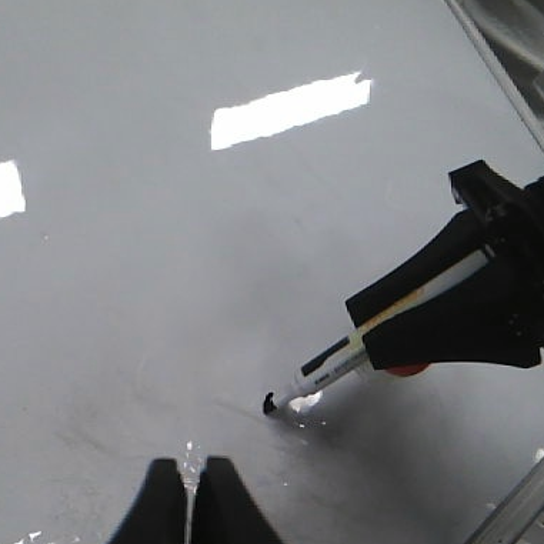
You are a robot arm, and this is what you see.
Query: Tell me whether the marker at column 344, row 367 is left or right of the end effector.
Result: right
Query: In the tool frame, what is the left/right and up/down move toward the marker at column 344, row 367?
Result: right by 8.1 cm / down by 7.9 cm
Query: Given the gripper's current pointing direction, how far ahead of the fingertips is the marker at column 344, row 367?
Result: 22.1 cm
